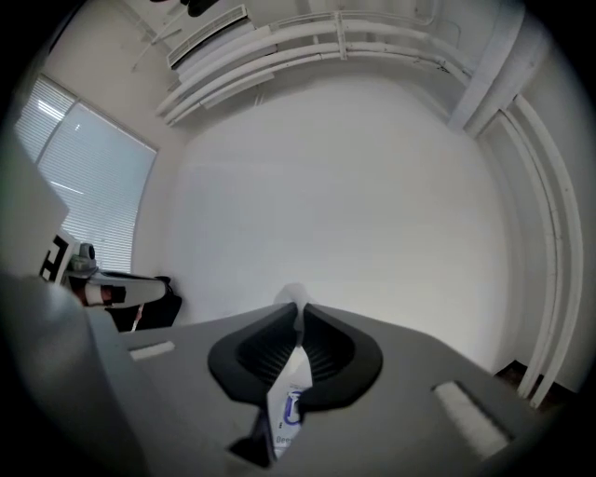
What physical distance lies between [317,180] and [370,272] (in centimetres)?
53.5

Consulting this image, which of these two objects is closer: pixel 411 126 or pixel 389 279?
pixel 389 279

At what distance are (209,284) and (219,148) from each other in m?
1.11

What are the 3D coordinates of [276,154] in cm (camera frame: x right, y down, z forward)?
(-16.8, -51.8, 83.6)

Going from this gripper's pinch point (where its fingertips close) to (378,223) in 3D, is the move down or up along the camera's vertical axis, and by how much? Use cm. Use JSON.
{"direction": "up", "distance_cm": 10.3}

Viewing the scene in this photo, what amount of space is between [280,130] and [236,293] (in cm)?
111.0

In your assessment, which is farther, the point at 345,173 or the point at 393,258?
the point at 345,173

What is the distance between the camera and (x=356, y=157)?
2.290ft

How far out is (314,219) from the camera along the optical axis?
2.273ft

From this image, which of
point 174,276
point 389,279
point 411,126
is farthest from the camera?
point 174,276

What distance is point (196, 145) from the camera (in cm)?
115.7

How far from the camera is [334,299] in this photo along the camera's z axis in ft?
1.97

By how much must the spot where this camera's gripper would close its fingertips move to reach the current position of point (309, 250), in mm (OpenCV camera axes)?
(44, 26, 564)

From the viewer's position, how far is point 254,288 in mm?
703

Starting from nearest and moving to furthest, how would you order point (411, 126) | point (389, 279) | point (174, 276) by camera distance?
point (389, 279), point (411, 126), point (174, 276)

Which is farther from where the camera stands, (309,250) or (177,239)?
(177,239)

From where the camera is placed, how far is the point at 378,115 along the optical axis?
715 mm

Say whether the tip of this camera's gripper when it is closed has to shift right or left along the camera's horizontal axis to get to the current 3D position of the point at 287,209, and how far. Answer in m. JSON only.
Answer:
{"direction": "left", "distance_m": 0.071}

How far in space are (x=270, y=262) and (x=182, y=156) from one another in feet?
5.42

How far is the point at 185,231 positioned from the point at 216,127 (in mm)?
1128

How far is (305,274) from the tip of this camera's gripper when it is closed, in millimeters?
566

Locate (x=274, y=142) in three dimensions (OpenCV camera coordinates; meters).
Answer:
(-0.192, -0.635, 0.864)

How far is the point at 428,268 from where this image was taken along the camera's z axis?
0.52 m

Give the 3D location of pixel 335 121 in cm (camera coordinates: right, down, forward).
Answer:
(22.5, -75.1, 78.0)

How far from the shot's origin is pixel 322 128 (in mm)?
792

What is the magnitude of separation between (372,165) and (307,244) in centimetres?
54.7

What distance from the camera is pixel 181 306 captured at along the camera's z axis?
0.80m
